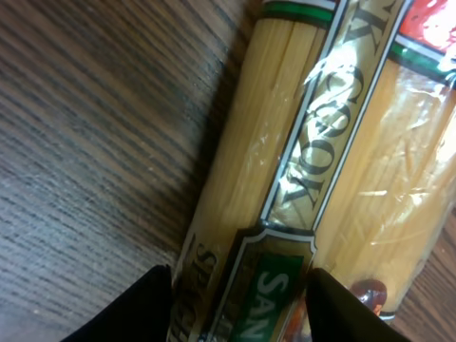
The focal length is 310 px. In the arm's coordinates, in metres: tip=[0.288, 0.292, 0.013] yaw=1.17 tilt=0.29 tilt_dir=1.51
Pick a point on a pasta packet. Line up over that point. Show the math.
Pasta packet: pixel (383, 81)
Spot straight below the gripper: (239, 282)
Gap right in the picture ≈ 0.037 m
Gap up in the picture ≈ 0.059 m
Picture right, in the arm's axes = (cos(yaw), sin(yaw)) = (cos(1.17), sin(1.17)) = (0.390, 0.921)
Picture up, in the arm's axes = (-sin(yaw), cos(yaw)) = (-0.921, 0.390)
Move = gap right × picture right + gap up × picture up = 0.037 × (0.390, 0.921) + 0.059 × (-0.921, 0.390) = (-0.040, 0.057) m
New position = tip + move = (0.288, 0.292) + (-0.040, 0.057) = (0.248, 0.349) m
Length of the move = √((-0.040)² + 0.057²) = 0.070 m
Already lined up (within 0.02 m)? 0.070 ≥ 0.02, so no
